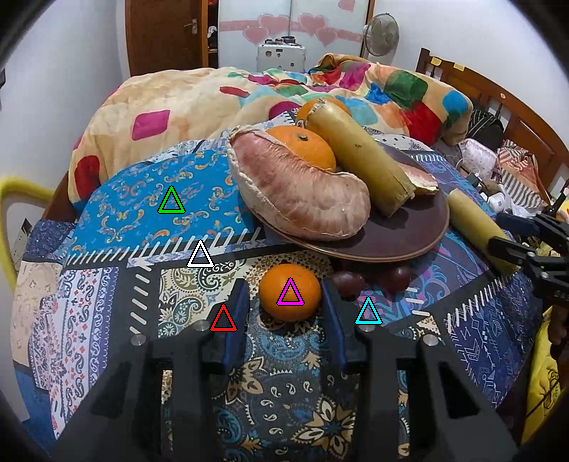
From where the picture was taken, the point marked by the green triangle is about 7.2 in away.
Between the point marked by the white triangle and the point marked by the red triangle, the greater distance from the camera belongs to the point marked by the white triangle.
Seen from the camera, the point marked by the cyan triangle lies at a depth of 4.8 in.
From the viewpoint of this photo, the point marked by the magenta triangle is 4.0 in away.
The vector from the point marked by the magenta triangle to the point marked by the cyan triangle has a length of 2.2 in.
